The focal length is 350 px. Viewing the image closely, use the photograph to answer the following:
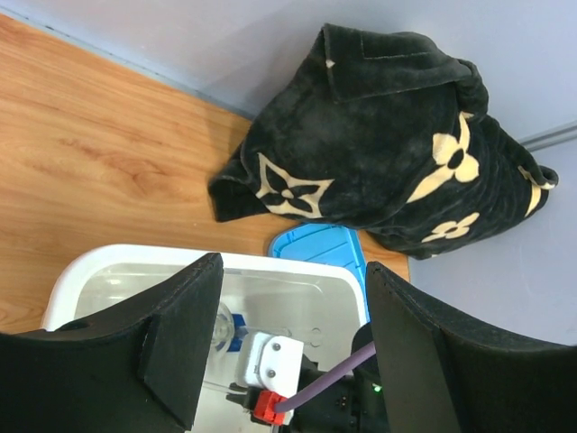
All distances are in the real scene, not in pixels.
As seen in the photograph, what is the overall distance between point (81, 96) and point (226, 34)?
198 mm

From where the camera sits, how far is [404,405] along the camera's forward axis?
0.307ft

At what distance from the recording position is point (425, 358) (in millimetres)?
78

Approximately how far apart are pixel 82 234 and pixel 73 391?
1.298 feet

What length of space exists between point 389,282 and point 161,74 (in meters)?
0.520

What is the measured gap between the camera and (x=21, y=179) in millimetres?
365

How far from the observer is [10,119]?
370 millimetres

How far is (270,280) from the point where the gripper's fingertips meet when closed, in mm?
258

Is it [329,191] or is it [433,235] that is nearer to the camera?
[329,191]

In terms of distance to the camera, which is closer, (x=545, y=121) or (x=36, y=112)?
(x=36, y=112)

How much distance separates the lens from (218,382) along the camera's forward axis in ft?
1.537

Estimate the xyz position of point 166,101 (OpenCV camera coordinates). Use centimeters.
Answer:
(-18.5, -17.2, 50.8)

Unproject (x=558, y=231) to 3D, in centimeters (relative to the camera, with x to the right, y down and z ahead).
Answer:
(56.1, 2.5, 73.7)

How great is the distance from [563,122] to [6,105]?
954mm

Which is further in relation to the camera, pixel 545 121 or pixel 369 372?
pixel 545 121

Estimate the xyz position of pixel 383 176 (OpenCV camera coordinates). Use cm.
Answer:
(12.6, -6.1, 49.5)

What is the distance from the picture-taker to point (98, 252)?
0.240 m

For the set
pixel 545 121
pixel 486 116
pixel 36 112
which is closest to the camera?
pixel 36 112

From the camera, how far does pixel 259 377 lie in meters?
0.257

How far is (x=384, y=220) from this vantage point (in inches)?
22.20

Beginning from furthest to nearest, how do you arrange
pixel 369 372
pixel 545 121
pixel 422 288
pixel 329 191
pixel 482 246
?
pixel 422 288
pixel 482 246
pixel 545 121
pixel 329 191
pixel 369 372

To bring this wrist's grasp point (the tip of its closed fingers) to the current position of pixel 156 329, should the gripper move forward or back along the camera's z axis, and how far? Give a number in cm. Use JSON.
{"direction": "back", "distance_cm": 6.8}

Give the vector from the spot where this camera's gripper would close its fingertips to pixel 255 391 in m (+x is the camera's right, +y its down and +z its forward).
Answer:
(-0.027, 0.107, 0.106)

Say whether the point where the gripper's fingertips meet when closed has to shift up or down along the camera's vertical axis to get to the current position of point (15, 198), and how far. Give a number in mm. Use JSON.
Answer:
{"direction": "up", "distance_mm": 41}

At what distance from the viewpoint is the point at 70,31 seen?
0.436 m

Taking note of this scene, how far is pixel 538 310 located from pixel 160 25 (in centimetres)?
87.5

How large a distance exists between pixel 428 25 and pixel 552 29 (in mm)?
178
